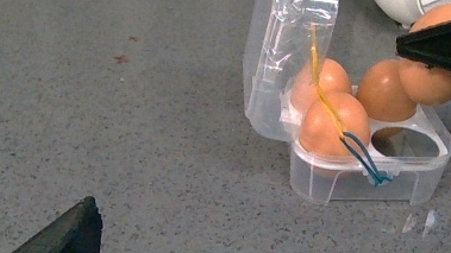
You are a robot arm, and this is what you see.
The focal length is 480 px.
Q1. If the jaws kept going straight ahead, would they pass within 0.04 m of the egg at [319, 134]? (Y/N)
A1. N.

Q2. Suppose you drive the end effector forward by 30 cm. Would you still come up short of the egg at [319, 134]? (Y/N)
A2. N.

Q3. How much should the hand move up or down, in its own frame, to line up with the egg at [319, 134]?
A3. 0.076 m down.

